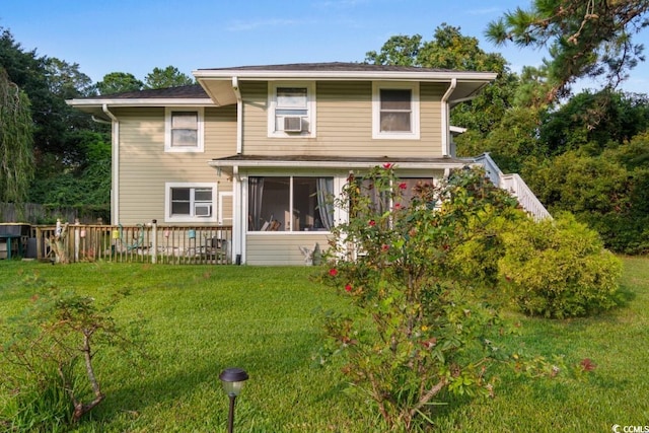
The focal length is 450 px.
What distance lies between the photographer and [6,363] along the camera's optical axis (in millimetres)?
3369

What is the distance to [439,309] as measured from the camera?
8.39 ft

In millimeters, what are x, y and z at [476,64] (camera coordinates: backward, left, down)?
(-28516, -9555, -9587)

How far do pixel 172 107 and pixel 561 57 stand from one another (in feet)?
32.6

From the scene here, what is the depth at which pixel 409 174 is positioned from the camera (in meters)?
11.3

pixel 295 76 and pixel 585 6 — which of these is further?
pixel 295 76

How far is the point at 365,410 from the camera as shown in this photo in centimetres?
301

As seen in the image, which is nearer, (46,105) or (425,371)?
(425,371)

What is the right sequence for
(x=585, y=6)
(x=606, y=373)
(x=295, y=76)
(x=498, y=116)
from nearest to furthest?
(x=606, y=373), (x=585, y=6), (x=295, y=76), (x=498, y=116)

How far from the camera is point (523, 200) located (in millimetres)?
11000

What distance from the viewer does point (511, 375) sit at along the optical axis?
3803 millimetres

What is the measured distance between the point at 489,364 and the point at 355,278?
883 mm

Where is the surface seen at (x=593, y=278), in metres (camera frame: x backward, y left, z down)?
(-5.68, -3.38, 0.78)

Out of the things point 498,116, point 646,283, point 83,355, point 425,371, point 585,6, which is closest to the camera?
point 425,371

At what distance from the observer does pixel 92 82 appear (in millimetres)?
42656

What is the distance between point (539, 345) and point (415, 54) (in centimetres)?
3044

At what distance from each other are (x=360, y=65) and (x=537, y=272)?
890 cm

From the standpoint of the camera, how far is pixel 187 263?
1105 cm

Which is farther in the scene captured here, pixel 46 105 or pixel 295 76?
pixel 46 105

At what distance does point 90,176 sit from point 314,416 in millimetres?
26229

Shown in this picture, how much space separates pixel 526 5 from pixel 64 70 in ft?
146

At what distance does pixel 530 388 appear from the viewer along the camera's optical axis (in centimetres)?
349

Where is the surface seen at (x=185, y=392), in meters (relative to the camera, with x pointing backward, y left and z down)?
(-3.31, 1.02, 1.29)
